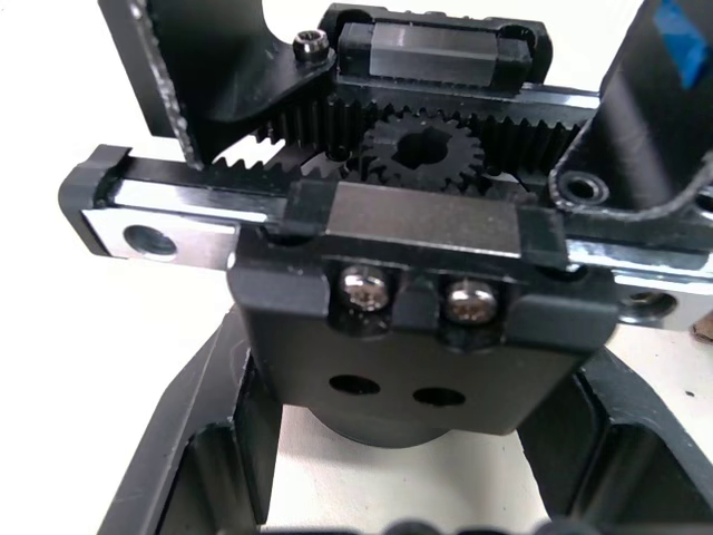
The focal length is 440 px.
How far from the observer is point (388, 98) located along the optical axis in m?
0.072

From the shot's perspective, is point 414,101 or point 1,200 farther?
point 1,200

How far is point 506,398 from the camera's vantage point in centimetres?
5.8

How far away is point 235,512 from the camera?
65 millimetres

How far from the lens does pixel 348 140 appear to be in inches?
2.92

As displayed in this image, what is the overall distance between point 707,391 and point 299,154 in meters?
0.112

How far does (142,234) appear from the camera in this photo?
0.202ft

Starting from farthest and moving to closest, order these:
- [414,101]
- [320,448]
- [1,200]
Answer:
[1,200] → [320,448] → [414,101]

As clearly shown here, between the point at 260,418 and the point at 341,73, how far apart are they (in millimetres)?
59

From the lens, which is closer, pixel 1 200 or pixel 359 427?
pixel 359 427

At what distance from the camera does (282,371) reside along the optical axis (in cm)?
6.1

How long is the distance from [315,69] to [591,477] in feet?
0.243

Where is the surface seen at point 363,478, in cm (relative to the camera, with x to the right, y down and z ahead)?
(0.2, 4.6, 9.5)

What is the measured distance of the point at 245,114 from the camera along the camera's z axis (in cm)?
6.8

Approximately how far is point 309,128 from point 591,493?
73mm

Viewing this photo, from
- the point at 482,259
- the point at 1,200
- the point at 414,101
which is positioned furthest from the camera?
the point at 1,200

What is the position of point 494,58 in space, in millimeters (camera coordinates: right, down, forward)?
(22, -34, 70)

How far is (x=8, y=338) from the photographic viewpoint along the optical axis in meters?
0.108

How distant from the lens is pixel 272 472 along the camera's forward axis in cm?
7.4

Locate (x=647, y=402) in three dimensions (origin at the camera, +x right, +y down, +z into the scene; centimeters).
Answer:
(4.2, 1.9, 6.2)

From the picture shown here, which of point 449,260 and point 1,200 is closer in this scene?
point 449,260

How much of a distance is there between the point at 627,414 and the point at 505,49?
0.193ft

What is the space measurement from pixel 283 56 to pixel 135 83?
22 millimetres
